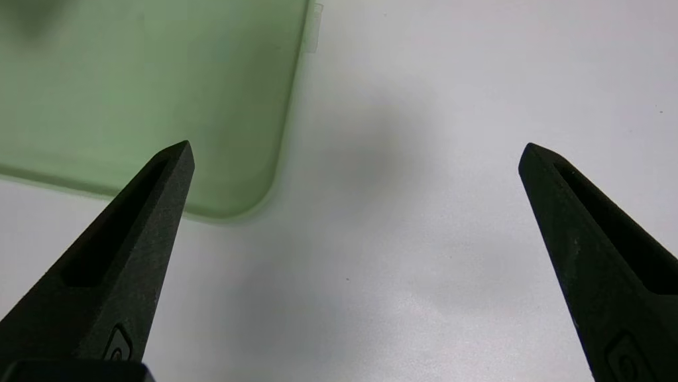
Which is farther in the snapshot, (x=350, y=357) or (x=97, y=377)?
(x=350, y=357)

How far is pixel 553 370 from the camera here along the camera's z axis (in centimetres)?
24.2

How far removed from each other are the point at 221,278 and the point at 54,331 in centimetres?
19.4

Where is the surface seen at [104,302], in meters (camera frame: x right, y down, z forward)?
(-0.038, 0.018, 0.069)

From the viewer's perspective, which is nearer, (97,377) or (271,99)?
(97,377)

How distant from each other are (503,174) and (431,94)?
61mm

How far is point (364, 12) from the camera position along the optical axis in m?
0.26

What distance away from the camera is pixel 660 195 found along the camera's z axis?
0.24 meters

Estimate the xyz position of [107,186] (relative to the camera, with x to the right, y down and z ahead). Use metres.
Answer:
(-0.142, -0.003, 0.256)

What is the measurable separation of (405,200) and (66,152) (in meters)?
0.21

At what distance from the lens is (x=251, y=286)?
25.1cm

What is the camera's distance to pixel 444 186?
0.818ft

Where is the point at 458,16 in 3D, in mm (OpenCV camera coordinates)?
(70, -103, 254)

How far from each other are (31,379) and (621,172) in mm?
277

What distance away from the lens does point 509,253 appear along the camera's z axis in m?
0.25

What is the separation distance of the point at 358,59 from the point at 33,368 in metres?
0.23

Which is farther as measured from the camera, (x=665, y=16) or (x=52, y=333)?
(x=665, y=16)

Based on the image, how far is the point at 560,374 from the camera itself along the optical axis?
24.2 centimetres

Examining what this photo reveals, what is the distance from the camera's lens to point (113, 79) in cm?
25.9

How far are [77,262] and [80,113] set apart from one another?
22.3 cm

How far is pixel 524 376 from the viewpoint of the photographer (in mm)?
243
